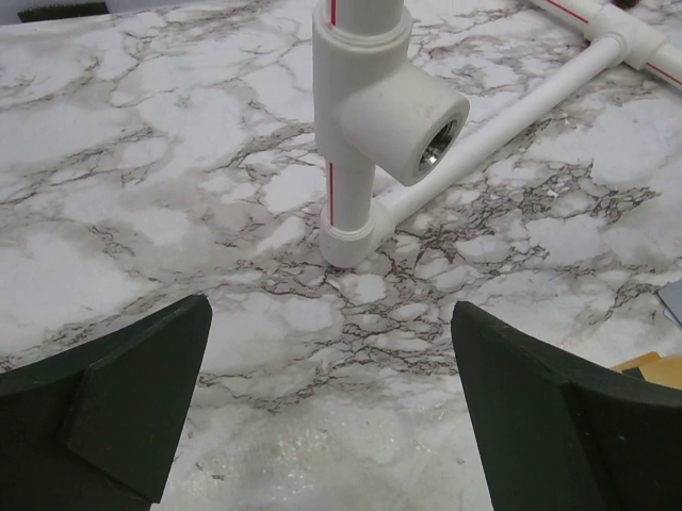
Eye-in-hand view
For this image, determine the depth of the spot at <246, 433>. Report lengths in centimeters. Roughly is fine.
24 cm
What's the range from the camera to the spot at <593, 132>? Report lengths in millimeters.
366 mm
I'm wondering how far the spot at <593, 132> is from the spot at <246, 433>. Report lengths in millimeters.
372 mm
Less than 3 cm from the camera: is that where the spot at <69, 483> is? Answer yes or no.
no
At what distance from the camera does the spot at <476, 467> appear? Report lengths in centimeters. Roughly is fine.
24 cm
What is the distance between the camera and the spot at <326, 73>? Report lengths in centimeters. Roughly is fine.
15 cm
